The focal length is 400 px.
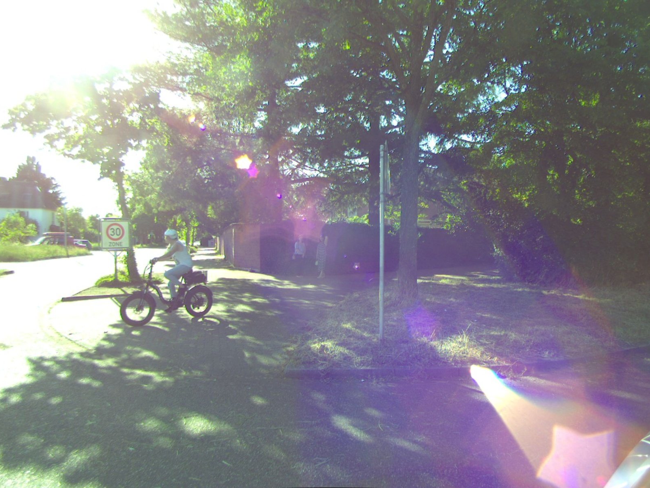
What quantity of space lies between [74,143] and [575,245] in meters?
15.1

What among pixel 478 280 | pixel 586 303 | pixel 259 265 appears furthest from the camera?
pixel 259 265

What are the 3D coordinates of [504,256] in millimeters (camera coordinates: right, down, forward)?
(6051, 421, 13487)

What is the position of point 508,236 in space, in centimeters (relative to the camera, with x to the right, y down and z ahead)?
(599, -22, 1309)

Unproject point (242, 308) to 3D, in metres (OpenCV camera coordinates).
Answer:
(-1.81, 1.35, 8.91)

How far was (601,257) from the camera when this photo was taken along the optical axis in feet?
37.0

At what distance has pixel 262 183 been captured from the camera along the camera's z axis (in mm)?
12420

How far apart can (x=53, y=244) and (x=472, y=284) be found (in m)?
36.5

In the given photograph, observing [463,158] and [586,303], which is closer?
[586,303]

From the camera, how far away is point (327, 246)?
1772 centimetres

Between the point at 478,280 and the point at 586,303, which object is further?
the point at 478,280

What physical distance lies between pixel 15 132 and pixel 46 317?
5.99 m

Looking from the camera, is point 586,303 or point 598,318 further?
point 586,303

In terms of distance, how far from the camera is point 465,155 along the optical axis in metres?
12.0

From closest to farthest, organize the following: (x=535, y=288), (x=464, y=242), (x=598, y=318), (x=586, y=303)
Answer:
(x=598, y=318) < (x=586, y=303) < (x=535, y=288) < (x=464, y=242)

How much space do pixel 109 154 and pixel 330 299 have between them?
780cm

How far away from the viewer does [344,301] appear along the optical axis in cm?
894

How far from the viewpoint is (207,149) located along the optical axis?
13.9 metres

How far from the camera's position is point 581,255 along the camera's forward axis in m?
11.2

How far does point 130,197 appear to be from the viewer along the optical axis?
51.1 feet

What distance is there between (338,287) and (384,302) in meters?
4.04

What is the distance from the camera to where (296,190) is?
13826mm

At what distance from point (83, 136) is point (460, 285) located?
1219 cm
